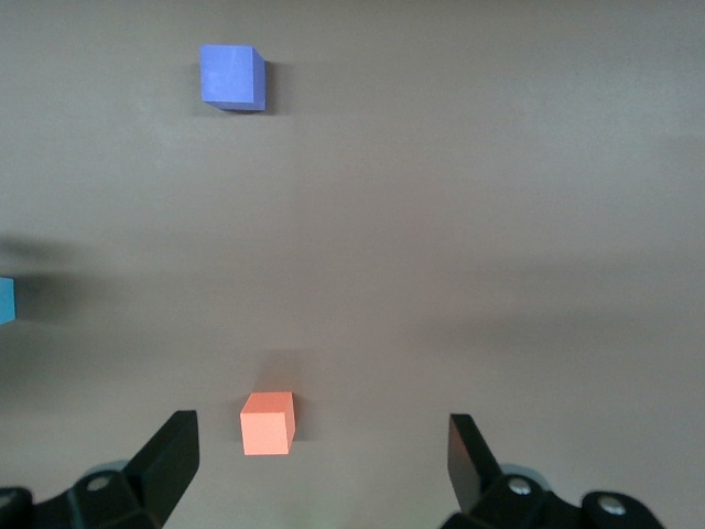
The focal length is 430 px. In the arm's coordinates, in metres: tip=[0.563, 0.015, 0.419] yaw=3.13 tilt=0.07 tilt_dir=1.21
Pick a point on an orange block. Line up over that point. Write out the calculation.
Orange block: at (268, 423)
Going straight down, the gripper lands at: (351, 253)
Gap right in the image ≈ -0.113 m
Gap up in the image ≈ -0.221 m
Image right, in the arm's axes = (cos(yaw), sin(yaw)) = (cos(3.13), sin(3.13)) = (-1.000, 0.012)
Image up, in the arm's axes = (-sin(yaw), cos(yaw)) = (-0.012, -1.000)
Move = gap right * image right + gap up * image up = -0.113 * (-1.000, 0.012) + (-0.221) * (-0.012, -1.000) = (0.116, 0.220) m
New position = tip + move = (0.563, 0.015) + (0.116, 0.220) = (0.679, 0.235) m
Distance to move = sqrt(0.116^2 + 0.220^2) = 0.249 m
Lined up already (within 0.02 m)? 0.249 >= 0.02, so no
